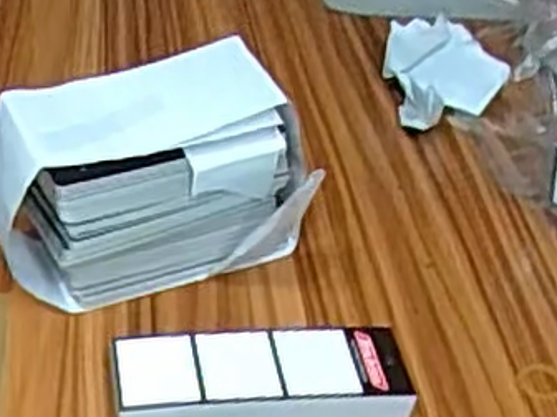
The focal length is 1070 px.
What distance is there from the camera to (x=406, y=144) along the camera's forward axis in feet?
2.000

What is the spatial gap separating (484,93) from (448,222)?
0.092m

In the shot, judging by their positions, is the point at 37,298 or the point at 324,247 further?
the point at 324,247

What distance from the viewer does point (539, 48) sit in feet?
2.025

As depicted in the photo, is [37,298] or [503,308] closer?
[37,298]

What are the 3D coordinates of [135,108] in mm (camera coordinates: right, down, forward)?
(-62, -43, 457)

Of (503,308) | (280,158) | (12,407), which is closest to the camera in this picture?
(12,407)

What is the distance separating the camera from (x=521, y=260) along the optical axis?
55.9 centimetres

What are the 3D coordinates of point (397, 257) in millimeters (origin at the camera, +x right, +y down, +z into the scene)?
(58, 24, 545)

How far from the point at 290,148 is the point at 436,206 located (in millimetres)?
129

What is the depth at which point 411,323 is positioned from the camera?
513 mm

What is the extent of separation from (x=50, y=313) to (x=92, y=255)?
39 millimetres

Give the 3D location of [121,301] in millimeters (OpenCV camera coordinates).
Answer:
(-72, 43, 489)

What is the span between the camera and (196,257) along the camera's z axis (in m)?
0.495

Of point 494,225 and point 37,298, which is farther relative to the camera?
point 494,225

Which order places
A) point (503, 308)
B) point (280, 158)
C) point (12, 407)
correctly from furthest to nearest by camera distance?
point (503, 308) > point (280, 158) > point (12, 407)

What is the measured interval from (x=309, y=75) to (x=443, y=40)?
0.081m

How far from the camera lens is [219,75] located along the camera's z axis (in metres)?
0.460

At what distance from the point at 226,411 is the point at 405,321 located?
11.5 centimetres

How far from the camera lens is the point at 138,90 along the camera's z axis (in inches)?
18.26

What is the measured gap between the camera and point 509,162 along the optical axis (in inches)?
24.06

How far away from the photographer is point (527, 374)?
19.45 inches

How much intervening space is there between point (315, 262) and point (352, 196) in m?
0.053
